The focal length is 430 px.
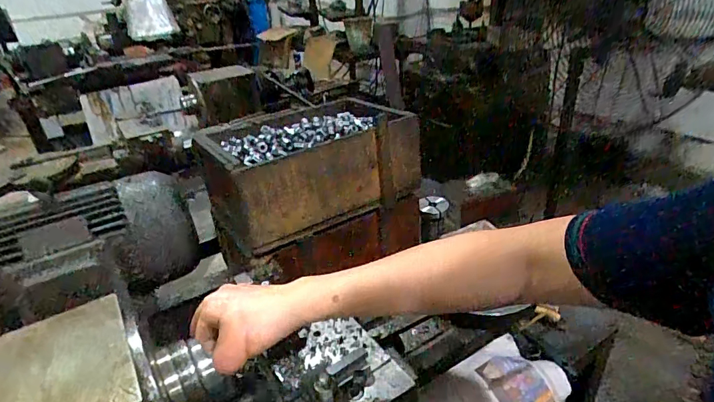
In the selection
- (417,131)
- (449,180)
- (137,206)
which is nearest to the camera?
(137,206)

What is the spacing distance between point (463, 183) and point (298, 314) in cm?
63.4

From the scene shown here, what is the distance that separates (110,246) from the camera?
64.1 cm

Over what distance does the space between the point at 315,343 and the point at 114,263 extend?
0.35m

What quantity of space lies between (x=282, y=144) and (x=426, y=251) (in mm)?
403

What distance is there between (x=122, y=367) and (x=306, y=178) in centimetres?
38.6

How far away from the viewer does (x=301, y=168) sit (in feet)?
2.22

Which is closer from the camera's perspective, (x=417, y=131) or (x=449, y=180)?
(x=417, y=131)

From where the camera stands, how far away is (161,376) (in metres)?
0.42

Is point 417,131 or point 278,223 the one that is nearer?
point 278,223

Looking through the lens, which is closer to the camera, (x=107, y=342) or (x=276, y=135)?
(x=107, y=342)

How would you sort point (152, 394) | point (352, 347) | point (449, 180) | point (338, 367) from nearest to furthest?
1. point (152, 394)
2. point (338, 367)
3. point (352, 347)
4. point (449, 180)

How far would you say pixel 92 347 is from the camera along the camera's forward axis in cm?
38.6

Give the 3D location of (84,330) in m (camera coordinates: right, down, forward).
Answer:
(-0.255, 0.122, 0.404)

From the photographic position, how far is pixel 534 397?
62.1cm

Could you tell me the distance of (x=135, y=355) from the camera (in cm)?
37.8

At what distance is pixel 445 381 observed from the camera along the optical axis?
2.017ft

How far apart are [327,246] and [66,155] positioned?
3.035ft

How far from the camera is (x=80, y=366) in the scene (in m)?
0.37

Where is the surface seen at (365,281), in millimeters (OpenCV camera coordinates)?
(8, 74, 394)

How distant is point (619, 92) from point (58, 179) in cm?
142.1

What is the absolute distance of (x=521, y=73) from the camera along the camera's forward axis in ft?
2.57

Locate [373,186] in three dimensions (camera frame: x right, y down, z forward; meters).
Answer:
(0.030, -0.026, 0.781)
